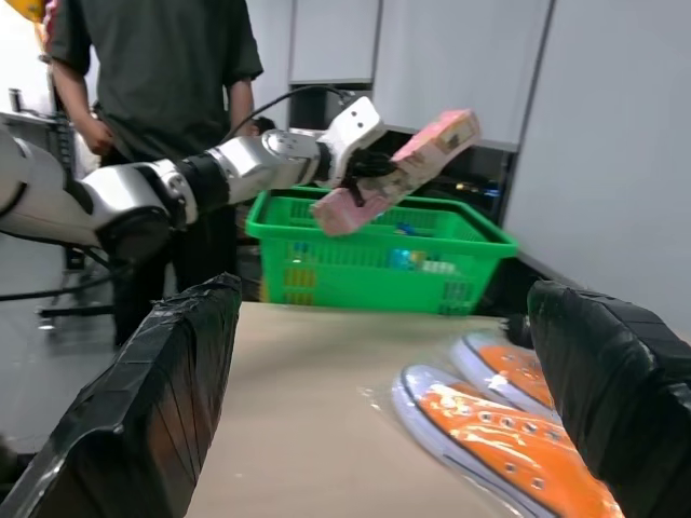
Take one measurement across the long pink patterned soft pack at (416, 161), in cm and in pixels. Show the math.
Physical span ≈ 22.5 cm
Opposite edges: (322, 227), (477, 119)
Span in the image = √((477 - 322)² + (227 - 119)²) = 189 px
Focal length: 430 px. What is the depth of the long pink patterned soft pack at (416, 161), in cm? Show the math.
Distance from the camera = focal length × physical span / span in the image = 430 × 22.5 / 189 = 51.2 cm
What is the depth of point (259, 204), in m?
0.66
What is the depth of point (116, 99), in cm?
101.2
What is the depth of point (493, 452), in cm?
34.2
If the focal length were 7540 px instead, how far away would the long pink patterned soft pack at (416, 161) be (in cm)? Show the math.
Distance from the camera = focal length × physical span / span in the image = 7540 × 22.5 / 189 = 897.6 cm
